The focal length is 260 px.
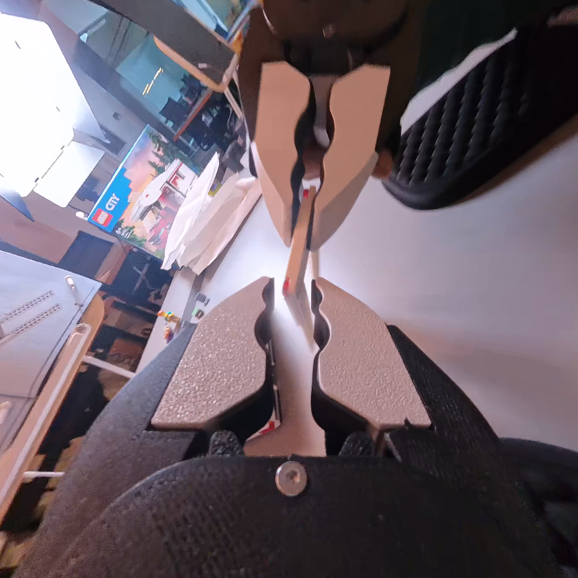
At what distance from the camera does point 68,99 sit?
577 mm

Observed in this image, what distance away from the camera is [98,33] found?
4.275 metres

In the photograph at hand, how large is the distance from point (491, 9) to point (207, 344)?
0.310 m

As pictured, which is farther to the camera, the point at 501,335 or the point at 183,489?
the point at 501,335

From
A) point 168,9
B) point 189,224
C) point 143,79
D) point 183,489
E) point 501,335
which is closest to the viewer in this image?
point 183,489

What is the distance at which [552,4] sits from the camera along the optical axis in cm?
21.8

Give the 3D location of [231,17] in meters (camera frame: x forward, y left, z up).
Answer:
(4.935, 1.026, 4.827)

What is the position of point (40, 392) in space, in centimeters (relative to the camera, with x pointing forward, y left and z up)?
(31.6, 29.6, -12.6)

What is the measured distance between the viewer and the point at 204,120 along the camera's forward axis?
10.906 feet

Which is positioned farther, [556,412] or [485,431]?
[556,412]

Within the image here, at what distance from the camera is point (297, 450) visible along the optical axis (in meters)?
0.232

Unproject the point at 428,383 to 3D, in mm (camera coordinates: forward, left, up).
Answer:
(72, -39, -27)

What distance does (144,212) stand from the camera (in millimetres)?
651

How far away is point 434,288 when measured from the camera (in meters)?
0.217

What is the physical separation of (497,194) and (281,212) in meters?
0.197

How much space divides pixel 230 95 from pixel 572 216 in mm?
1134

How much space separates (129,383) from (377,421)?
2.61 inches

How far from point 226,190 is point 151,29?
2.308 feet

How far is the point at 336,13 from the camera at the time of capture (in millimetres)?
134

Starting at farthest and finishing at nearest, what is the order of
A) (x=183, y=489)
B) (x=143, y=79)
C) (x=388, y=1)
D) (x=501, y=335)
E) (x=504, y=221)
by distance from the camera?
(x=143, y=79) → (x=504, y=221) → (x=501, y=335) → (x=388, y=1) → (x=183, y=489)

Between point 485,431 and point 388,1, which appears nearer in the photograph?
point 485,431

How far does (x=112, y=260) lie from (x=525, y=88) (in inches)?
86.14

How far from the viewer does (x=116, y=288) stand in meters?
1.493
